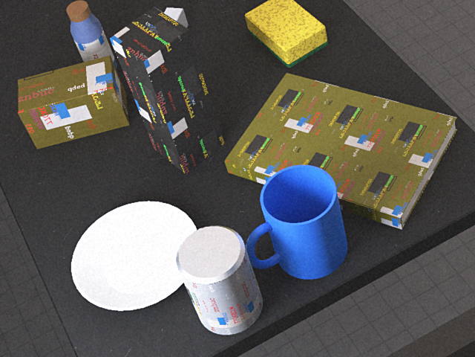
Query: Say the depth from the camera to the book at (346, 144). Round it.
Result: 4 feet
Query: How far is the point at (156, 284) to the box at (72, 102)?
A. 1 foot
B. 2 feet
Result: A. 1 foot
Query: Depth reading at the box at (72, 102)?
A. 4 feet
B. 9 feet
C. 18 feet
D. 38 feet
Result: A. 4 feet
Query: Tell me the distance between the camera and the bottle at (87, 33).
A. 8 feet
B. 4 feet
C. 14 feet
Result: B. 4 feet
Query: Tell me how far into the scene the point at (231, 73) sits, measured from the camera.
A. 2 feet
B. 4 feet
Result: B. 4 feet
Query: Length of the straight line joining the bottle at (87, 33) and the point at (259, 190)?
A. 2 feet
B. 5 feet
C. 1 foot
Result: C. 1 foot
